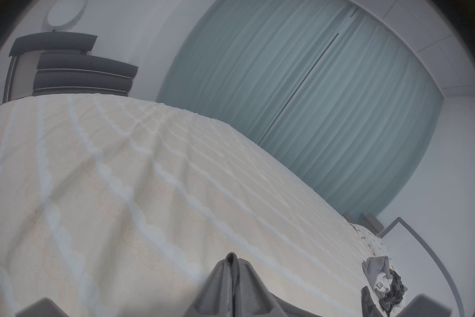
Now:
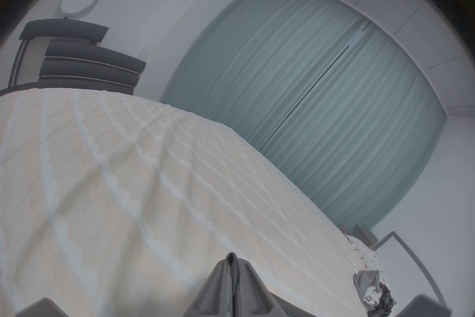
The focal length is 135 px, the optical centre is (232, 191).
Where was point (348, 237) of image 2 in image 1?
[354, 226]
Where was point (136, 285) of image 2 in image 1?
[125, 270]
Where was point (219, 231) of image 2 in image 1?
[216, 216]
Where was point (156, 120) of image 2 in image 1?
[151, 116]
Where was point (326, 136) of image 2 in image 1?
[325, 124]
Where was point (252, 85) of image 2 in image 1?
[246, 79]
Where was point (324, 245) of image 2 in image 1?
[330, 232]
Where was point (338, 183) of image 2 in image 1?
[340, 171]
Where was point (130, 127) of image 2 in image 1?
[124, 124]
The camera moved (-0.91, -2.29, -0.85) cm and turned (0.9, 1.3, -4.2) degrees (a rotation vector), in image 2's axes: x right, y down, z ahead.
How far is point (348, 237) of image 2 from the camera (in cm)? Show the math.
In image 1: (354, 226)
Lens distortion: too large to triangulate
Depth ≈ 102.6 cm
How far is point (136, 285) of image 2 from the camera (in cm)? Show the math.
In image 1: (125, 270)
Lens distortion: too large to triangulate
Depth ≈ 8.7 cm
